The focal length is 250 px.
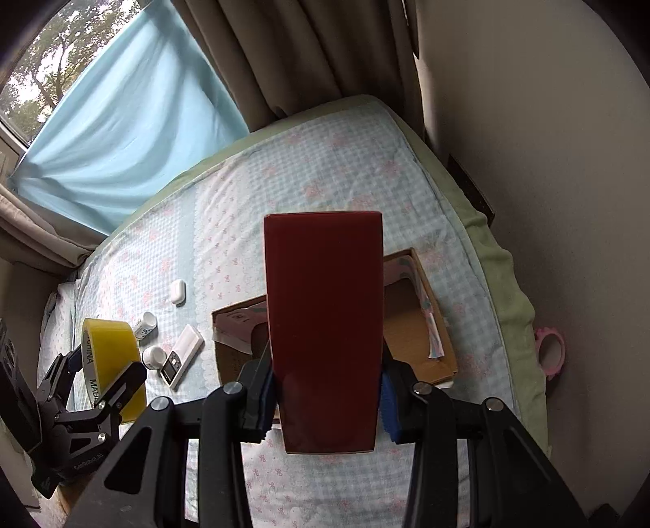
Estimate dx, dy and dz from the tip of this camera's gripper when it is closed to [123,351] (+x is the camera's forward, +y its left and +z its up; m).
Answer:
(0.004, 0.150, -0.019)

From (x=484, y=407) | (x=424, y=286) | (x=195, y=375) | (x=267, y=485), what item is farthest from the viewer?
(x=195, y=375)

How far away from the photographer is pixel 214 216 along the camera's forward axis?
22.71 inches

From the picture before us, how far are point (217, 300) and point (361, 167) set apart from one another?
1.367ft

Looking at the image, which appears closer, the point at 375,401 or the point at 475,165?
the point at 375,401

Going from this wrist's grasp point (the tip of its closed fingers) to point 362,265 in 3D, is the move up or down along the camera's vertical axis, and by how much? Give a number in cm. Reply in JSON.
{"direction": "up", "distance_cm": 4.1}

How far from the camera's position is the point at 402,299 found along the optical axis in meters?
0.38

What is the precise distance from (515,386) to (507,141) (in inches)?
18.64

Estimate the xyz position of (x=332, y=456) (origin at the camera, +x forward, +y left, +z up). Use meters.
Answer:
(0.324, -0.012, -0.287)

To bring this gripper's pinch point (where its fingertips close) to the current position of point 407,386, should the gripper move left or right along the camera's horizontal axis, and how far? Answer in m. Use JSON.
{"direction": "right", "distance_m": 0.027}

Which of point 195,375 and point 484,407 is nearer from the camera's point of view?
point 484,407

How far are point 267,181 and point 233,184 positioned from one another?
0.11 m

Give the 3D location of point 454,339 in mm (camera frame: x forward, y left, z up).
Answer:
(338, -198, -95)

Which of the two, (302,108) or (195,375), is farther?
(302,108)

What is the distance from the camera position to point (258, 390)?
3.02 inches

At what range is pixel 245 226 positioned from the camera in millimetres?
530

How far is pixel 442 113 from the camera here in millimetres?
564

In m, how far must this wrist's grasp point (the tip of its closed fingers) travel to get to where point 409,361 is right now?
0.26

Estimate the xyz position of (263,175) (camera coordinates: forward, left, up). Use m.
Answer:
(0.570, 0.154, 0.253)

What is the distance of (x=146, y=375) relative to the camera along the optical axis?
14.0 cm

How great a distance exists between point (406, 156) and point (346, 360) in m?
0.50

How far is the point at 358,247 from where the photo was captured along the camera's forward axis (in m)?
0.08

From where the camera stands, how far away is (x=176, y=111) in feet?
2.17

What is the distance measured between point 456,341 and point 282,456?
34.6 centimetres

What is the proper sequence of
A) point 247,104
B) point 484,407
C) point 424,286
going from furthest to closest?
point 247,104 > point 424,286 > point 484,407

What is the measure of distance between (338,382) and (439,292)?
0.33 m

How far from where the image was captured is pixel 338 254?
83 millimetres
